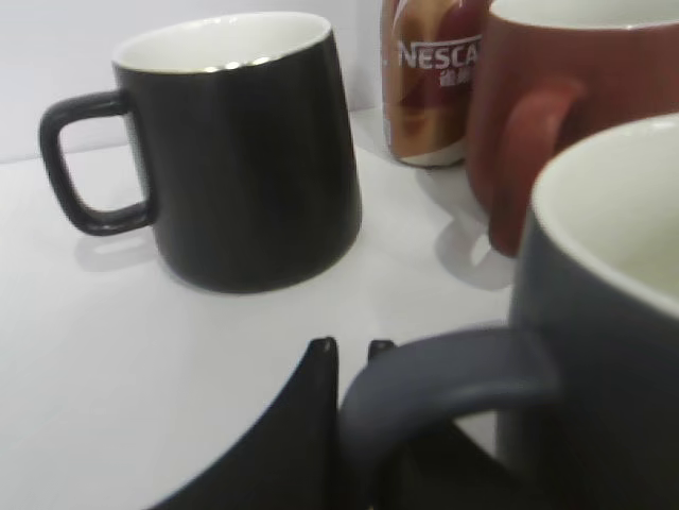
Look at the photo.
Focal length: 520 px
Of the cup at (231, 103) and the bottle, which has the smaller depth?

the cup

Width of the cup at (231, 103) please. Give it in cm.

about 11.1 cm

